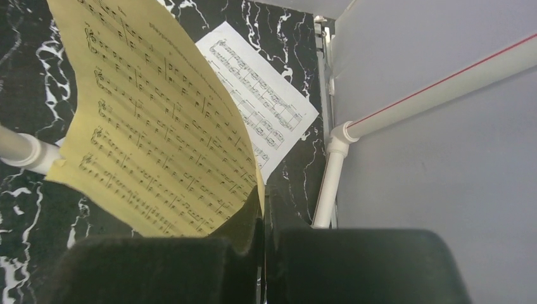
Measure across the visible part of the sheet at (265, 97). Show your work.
Actual size ≈ 21.3 cm
Edges: (230, 26), (291, 148)
Size in the image = √((291 − 230)² + (148 − 26)²) = 136 px
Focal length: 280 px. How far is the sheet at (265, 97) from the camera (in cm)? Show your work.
Distance from the camera = focal length × actual size / size in the image = 280 × 21.3 / 136 = 43.9 cm
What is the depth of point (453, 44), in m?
0.294
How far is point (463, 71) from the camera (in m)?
0.254
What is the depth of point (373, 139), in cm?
39.8
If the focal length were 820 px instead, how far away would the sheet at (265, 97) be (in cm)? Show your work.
Distance from the camera = focal length × actual size / size in the image = 820 × 21.3 / 136 = 128.4 cm
